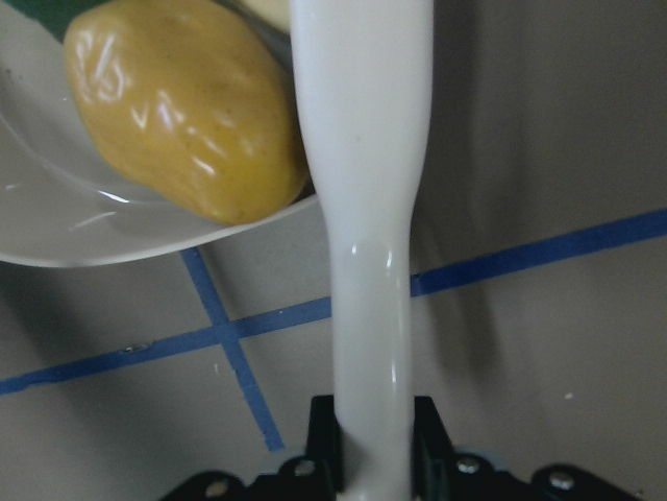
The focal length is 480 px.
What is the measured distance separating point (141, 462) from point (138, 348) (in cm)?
7.9

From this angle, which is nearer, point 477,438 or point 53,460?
point 477,438

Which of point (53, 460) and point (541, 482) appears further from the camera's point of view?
point (53, 460)

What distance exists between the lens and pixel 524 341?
202 mm

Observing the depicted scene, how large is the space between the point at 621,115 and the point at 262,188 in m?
0.127

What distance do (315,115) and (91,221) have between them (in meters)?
0.138

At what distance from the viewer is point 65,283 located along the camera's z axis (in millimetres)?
251

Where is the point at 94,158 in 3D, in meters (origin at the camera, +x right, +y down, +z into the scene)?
(-0.108, -0.042, 0.218)

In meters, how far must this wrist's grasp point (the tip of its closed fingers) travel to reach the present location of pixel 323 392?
0.078

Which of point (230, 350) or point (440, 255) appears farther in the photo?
point (230, 350)

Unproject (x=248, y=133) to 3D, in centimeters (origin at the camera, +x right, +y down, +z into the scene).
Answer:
(-2.6, -3.6, 14.5)

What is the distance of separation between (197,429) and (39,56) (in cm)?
19.6

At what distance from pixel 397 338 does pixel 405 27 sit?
8.4 cm

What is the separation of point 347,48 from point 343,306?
0.070 m

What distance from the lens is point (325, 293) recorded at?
0.217 meters

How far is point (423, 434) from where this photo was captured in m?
0.133

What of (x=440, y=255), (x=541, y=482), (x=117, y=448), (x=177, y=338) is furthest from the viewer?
(x=117, y=448)

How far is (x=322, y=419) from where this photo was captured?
142 millimetres

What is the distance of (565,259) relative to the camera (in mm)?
188

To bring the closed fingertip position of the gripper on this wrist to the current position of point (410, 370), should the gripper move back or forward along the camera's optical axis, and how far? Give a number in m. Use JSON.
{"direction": "back", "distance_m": 0.021}

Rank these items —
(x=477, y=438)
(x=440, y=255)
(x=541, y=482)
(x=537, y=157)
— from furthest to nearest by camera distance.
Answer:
(x=477, y=438), (x=440, y=255), (x=537, y=157), (x=541, y=482)

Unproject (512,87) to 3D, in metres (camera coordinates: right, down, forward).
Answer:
(0.063, -0.059, 0.173)

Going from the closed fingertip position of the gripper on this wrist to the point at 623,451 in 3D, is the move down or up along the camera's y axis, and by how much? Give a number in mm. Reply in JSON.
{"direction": "down", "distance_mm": 28}

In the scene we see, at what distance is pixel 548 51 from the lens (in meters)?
0.167

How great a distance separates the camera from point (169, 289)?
23.7 cm

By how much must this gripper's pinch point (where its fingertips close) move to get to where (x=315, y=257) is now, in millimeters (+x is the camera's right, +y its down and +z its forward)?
(-21, -56, 52)

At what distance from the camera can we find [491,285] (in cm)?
19.8
